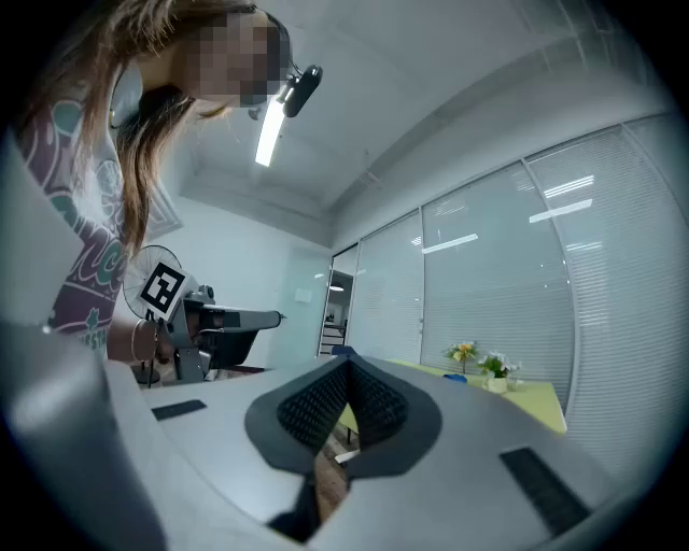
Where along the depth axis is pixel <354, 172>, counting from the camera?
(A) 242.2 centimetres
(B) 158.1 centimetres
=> (A) 242.2 centimetres
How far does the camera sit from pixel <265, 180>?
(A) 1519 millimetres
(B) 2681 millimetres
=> (B) 2681 millimetres
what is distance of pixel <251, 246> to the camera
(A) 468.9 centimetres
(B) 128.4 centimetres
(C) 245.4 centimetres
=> (C) 245.4 centimetres
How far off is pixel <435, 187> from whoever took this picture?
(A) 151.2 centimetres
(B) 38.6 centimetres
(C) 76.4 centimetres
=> (A) 151.2 centimetres
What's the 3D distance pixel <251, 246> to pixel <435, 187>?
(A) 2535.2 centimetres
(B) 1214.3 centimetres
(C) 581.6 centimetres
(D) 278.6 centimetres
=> (D) 278.6 centimetres
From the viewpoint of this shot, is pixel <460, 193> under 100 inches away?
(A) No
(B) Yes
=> (B) Yes
